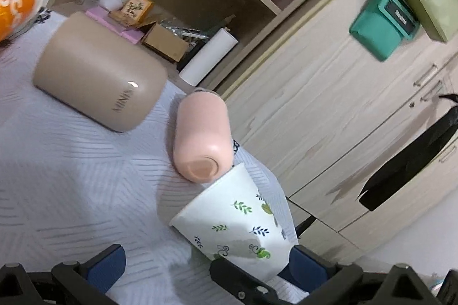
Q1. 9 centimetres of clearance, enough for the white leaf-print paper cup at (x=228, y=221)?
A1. yes

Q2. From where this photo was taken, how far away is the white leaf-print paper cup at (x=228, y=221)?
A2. 167 millimetres, roughly.

